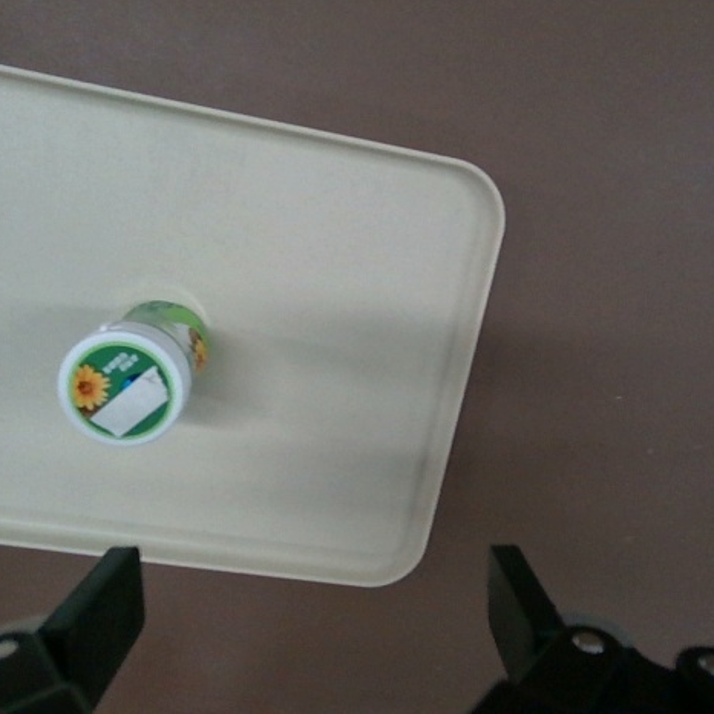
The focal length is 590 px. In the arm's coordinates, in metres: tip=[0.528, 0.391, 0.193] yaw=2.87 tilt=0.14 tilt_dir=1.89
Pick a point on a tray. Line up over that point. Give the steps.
Tray: pixel (319, 331)
Spot straight below the gripper: (313, 357)
Gap right in the image ≈ 0.004 m
Gap up in the image ≈ 0.016 m
Image right, in the arm's axes = (cos(yaw), sin(yaw)) = (cos(2.87), sin(2.87)) = (-0.963, 0.268)
Image up, in the arm's axes = (-sin(yaw), cos(yaw)) = (-0.268, -0.963)
Move = gap right * image right + gap up * image up = 0.004 * (-0.963, 0.268) + 0.016 * (-0.268, -0.963) = (-0.008, -0.014) m
Target = tip + move = (0.528, 0.391) + (-0.008, -0.014) = (0.520, 0.377) m
Length of the move = sqrt((-0.008)^2 + (-0.014)^2) = 0.016 m
Lined up to begin with (within 0.02 m)? 0.016 < 0.02, so yes
